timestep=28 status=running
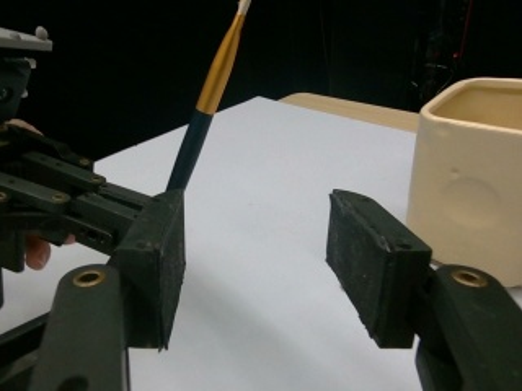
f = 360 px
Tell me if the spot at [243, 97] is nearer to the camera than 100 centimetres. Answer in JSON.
{"estimate": false}
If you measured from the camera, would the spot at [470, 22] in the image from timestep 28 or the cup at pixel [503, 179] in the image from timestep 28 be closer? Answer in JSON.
{"estimate": "cup at pixel [503, 179] in the image from timestep 28"}
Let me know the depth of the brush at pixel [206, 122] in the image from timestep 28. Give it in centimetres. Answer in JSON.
{"estimate_cm": 12.9}
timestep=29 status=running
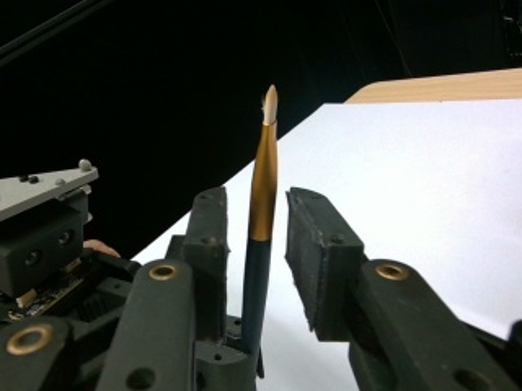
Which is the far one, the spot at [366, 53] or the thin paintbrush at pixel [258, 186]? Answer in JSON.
{"estimate": "spot at [366, 53]"}
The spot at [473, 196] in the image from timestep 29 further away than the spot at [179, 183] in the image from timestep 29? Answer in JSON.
{"estimate": false}
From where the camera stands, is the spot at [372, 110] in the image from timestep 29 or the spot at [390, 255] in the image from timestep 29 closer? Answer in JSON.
{"estimate": "spot at [390, 255] in the image from timestep 29"}
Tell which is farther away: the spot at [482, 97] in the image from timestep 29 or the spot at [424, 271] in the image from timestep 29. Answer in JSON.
{"estimate": "spot at [482, 97] in the image from timestep 29"}
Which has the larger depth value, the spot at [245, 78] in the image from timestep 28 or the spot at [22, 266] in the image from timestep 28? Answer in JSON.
{"estimate": "spot at [245, 78] in the image from timestep 28"}
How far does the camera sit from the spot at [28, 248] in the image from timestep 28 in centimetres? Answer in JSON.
{"estimate_cm": 19.2}
